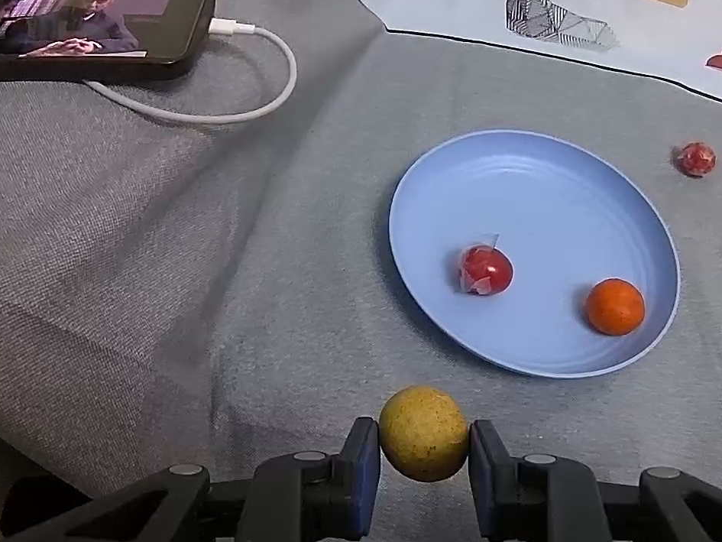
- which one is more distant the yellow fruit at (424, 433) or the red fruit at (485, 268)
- the red fruit
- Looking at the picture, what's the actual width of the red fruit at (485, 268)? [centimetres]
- 3.4 centimetres
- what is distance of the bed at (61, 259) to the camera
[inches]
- 6.7 inches
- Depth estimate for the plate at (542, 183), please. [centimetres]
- 40.8 centimetres
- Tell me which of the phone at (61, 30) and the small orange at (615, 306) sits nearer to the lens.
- the phone
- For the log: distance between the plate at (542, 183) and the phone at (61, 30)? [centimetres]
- 32.9 centimetres
